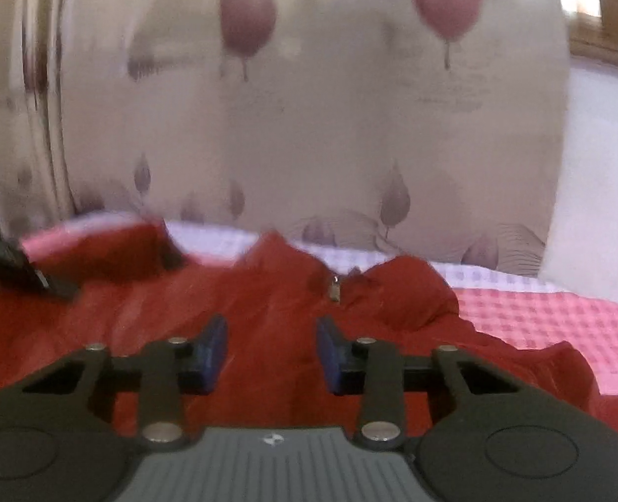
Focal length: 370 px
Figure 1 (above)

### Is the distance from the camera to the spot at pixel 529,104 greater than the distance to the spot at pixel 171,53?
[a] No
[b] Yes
a

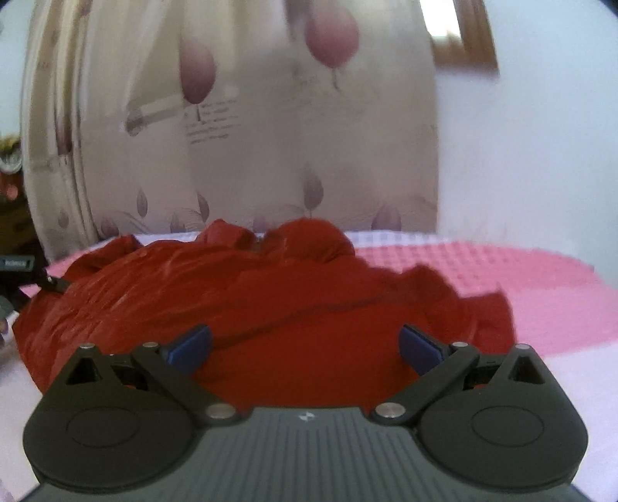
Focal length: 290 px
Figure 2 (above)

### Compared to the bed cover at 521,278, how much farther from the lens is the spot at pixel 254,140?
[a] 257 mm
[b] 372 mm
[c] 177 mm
c

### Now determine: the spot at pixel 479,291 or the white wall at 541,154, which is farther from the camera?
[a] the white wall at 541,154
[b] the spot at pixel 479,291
a

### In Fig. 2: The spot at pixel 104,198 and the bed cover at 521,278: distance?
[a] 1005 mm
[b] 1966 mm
a

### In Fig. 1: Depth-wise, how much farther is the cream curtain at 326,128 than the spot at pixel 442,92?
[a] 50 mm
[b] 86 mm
b

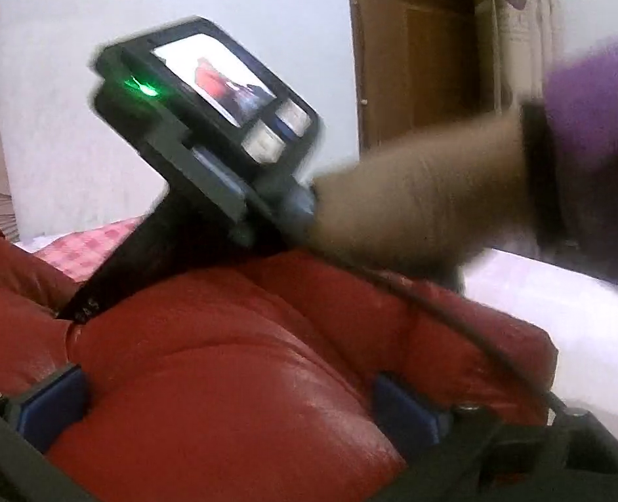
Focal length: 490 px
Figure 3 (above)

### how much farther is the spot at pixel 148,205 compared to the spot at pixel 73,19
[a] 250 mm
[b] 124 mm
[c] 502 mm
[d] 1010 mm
b

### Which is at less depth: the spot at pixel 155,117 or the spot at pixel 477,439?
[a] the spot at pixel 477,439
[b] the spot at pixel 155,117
a

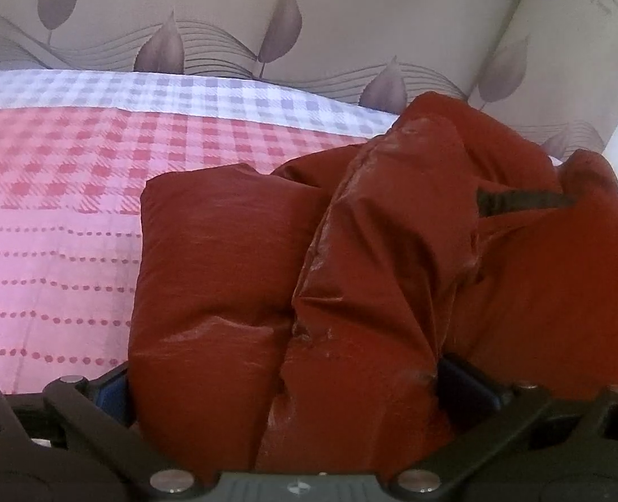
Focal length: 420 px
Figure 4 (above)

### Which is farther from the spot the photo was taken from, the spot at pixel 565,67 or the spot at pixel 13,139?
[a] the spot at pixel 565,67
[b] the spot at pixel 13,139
a

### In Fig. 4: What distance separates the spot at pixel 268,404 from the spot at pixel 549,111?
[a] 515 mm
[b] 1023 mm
a

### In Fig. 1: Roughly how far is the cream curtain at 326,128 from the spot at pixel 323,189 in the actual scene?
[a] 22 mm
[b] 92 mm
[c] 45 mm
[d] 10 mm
b

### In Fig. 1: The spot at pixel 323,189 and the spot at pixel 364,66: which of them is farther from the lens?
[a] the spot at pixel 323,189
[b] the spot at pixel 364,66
a

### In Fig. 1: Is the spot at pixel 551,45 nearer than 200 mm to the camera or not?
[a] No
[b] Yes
a

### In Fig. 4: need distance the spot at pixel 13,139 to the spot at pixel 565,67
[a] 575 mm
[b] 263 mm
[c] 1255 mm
a

